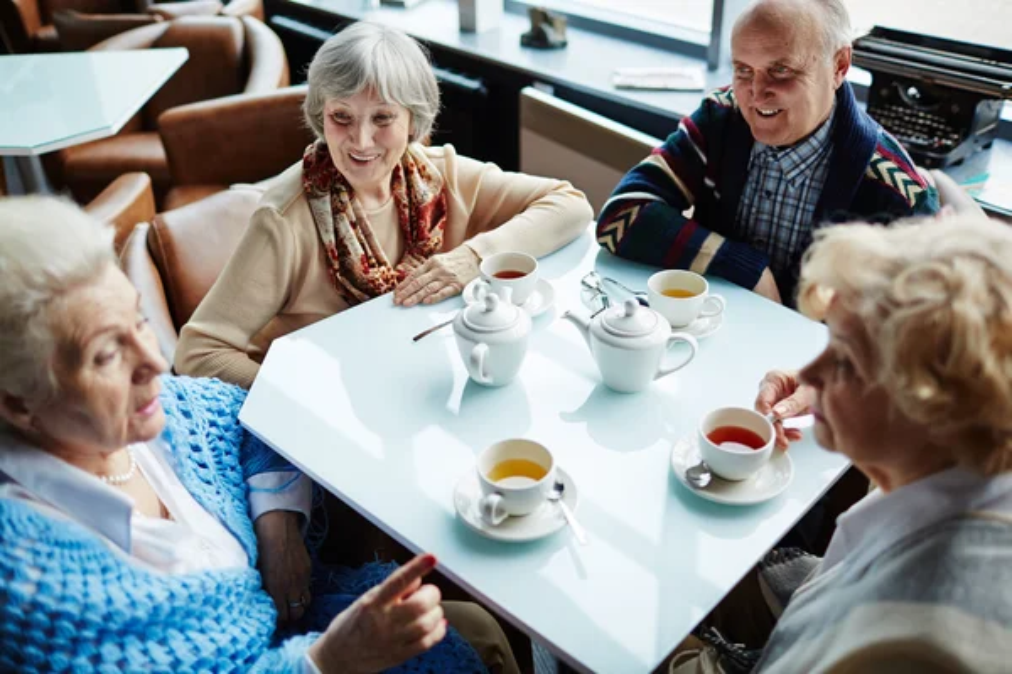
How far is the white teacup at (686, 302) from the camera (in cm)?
163.2
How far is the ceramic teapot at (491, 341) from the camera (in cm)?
144.3
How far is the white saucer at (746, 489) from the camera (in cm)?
126.3
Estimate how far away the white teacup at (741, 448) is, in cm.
128.5
